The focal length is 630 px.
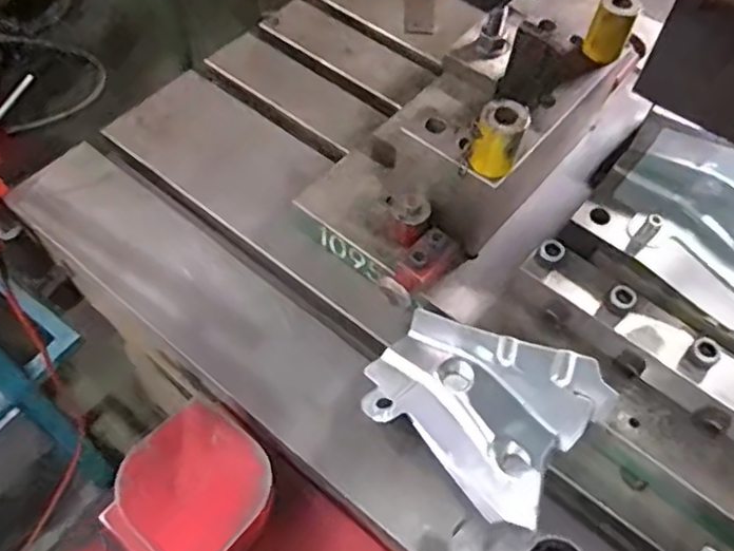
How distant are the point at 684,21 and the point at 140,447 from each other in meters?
0.513

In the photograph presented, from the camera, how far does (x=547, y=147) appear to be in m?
0.643

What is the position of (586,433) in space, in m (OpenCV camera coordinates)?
(0.199, 0.143, 0.571)

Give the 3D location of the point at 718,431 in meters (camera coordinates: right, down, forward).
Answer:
(0.299, 0.132, 0.537)

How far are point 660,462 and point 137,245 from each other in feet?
1.861

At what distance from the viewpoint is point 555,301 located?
0.589 meters

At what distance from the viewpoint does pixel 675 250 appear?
0.578 metres

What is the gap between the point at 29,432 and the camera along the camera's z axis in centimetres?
96.4

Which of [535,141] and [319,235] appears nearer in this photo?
[535,141]

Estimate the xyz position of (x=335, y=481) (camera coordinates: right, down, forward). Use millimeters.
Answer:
(-29, 190, 579)

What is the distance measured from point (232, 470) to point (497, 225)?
13.93 inches

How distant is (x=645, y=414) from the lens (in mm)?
555

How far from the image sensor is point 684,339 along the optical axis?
0.555 m

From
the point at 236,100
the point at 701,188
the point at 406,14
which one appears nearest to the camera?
the point at 701,188

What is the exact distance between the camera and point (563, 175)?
27.59 inches

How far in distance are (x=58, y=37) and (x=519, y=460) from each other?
2.074 metres

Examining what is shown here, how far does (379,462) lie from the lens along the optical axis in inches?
22.79

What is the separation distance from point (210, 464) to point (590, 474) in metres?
0.347

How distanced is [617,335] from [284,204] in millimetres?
362

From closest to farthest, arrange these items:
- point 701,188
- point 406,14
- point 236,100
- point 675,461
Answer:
point 675,461
point 701,188
point 236,100
point 406,14

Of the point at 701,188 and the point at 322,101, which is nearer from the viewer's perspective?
the point at 701,188

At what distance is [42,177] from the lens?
2.294 ft
